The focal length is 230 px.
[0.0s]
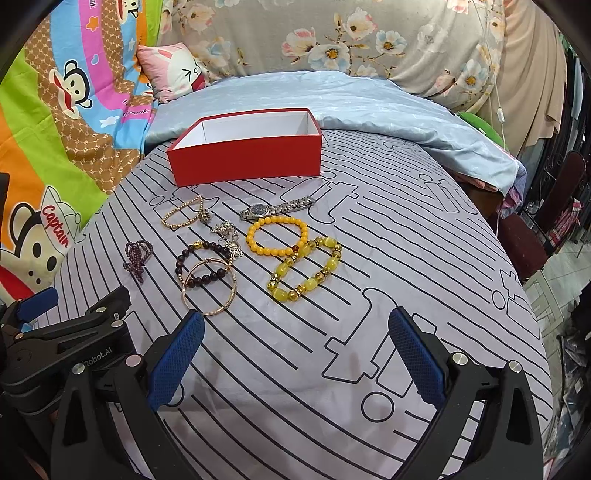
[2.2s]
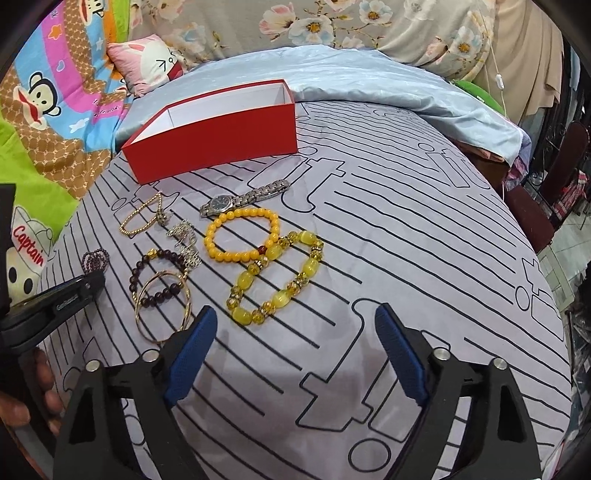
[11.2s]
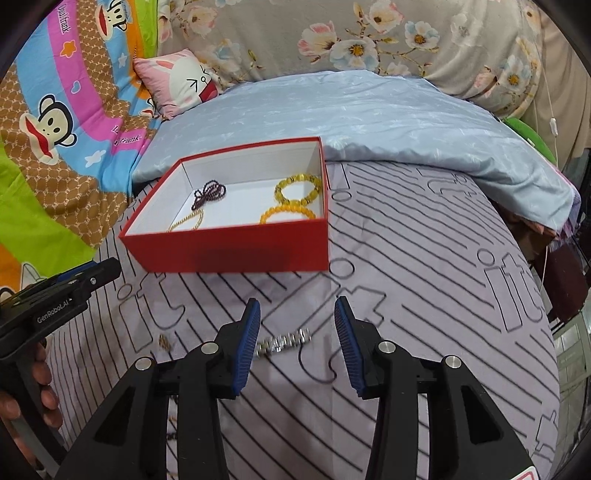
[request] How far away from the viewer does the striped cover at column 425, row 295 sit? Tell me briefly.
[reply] Somewhere near 18.5 cm.
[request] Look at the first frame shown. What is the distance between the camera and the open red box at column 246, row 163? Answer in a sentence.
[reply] The camera is 30.4 cm from the open red box at column 246, row 163.
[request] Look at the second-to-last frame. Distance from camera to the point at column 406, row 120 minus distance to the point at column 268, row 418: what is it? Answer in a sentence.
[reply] The point at column 406, row 120 sits 22.9 cm further back.
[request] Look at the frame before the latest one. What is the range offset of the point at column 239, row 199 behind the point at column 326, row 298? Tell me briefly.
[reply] Just about 6.1 cm.
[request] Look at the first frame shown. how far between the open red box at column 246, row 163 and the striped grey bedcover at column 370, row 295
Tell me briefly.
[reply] Best guess: 24.0 cm.
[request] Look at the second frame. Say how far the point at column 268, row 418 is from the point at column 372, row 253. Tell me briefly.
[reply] About 13.9 cm, straight-line.
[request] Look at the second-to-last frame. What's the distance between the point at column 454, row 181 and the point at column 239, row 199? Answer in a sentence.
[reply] My estimate is 24.9 cm.
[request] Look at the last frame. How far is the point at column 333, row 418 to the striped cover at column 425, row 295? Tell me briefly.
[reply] Roughly 13.3 cm in a straight line.
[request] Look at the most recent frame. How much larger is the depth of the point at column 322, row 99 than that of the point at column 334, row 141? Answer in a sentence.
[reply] I'd say 21.6 cm.
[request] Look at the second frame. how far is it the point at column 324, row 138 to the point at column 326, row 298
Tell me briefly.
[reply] ~22.7 cm
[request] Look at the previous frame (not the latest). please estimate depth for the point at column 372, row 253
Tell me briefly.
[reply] Approximately 17.3 cm.
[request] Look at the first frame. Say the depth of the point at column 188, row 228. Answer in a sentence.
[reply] That's 25.9 cm.
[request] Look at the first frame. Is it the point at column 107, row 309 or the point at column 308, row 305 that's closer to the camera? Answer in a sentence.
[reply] The point at column 107, row 309 is nearer the lens.
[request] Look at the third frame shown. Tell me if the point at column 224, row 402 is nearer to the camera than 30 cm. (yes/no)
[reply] Yes.
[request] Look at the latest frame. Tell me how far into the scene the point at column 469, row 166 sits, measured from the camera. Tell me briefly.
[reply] Maybe 30.7 cm.
